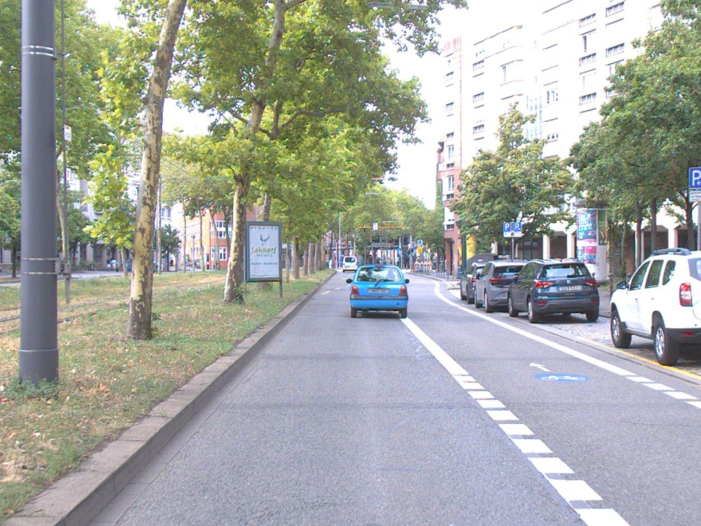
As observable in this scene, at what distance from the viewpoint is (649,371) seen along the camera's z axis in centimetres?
1236

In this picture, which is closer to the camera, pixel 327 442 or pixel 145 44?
pixel 327 442

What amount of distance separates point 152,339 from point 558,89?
57.9 m

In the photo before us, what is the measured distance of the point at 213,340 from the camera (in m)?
13.8

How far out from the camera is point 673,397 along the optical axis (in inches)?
390

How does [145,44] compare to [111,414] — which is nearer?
[111,414]

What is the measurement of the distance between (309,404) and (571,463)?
3.36 m

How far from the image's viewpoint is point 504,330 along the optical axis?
776 inches

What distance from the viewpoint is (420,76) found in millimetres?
34884

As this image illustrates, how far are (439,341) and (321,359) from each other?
388 cm

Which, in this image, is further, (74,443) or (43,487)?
(74,443)

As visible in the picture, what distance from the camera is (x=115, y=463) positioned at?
600cm

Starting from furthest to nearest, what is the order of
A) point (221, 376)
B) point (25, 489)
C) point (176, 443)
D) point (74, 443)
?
point (221, 376) > point (176, 443) > point (74, 443) > point (25, 489)

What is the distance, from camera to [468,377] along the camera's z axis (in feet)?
38.1

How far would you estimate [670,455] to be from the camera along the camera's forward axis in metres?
6.96

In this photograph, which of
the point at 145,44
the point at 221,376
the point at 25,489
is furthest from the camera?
the point at 145,44

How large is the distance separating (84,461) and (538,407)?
16.4ft

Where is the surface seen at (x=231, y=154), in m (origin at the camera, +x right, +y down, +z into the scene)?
(-3.04, -2.64, 22.57)

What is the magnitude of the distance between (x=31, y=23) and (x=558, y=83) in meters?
62.0

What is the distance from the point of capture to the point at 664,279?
525 inches

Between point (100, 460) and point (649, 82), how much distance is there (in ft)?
65.4

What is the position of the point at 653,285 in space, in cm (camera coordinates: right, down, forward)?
(489, 35, 1404)

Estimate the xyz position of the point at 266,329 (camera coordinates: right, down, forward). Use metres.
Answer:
(-1.64, 1.24, 17.25)
